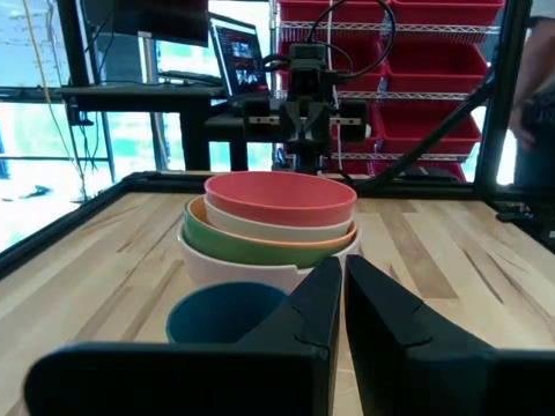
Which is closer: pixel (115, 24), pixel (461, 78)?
pixel (115, 24)
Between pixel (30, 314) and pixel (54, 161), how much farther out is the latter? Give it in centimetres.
365 cm
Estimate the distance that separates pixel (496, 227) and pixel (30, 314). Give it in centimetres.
67 cm
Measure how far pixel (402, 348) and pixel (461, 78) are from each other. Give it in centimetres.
252 cm
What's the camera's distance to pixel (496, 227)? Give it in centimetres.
62 cm
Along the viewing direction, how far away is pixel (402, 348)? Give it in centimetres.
6 cm
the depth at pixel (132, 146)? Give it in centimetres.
369 cm
